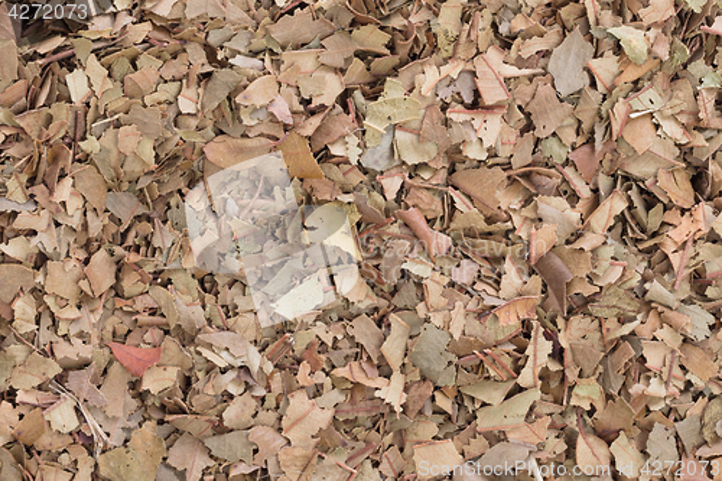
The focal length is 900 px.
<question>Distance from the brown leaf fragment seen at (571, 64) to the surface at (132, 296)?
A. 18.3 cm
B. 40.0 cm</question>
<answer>A.</answer>
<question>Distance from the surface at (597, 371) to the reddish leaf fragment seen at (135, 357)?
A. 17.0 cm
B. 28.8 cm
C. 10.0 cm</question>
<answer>A.</answer>
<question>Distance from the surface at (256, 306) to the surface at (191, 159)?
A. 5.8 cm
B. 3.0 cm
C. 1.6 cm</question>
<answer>A.</answer>
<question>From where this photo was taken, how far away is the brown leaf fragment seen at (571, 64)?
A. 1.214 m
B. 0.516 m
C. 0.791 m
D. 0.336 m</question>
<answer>D.</answer>
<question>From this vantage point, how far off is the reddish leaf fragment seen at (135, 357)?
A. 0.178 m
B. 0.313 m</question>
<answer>B.</answer>
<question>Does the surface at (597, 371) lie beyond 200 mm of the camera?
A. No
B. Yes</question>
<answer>B.</answer>
